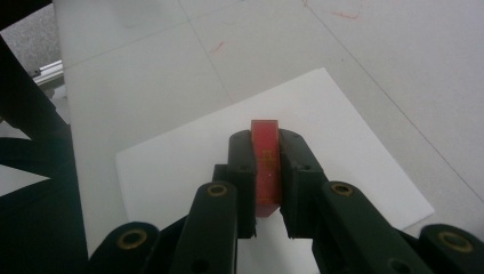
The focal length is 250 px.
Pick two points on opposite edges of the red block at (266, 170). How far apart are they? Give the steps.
True size ≈ 3.9 cm
Edges: (264, 119), (269, 215)
Apparent size = sqrt((269 - 264)^2 + (215 - 119)^2) = 96 px
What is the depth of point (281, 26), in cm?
19.2
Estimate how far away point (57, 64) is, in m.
0.954
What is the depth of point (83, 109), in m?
0.174
